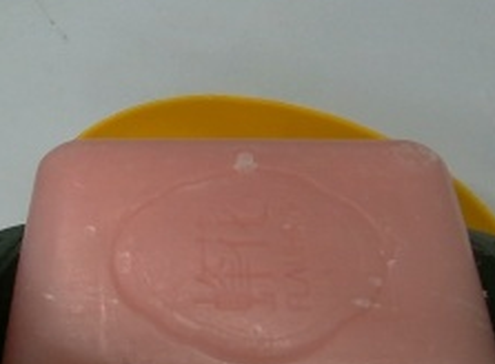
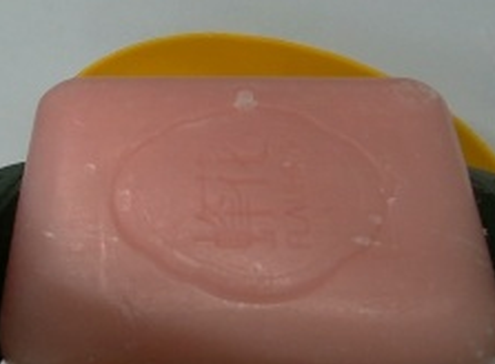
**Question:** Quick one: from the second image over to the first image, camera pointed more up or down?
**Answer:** up

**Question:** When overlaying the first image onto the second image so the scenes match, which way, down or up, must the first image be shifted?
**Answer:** up

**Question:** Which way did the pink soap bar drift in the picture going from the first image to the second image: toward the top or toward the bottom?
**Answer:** toward the top

